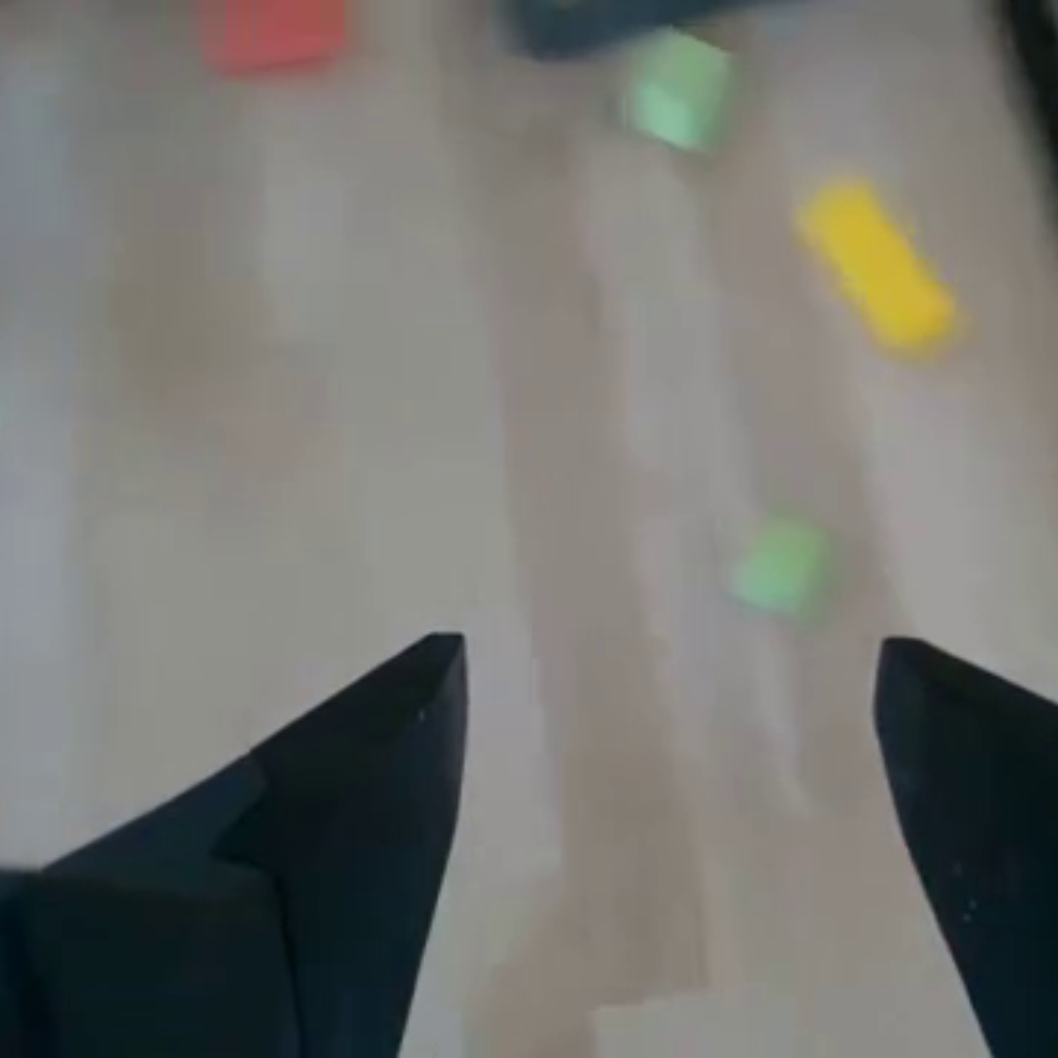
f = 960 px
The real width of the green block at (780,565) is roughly 3.1 cm.
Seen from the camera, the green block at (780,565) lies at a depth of 36.3 cm.
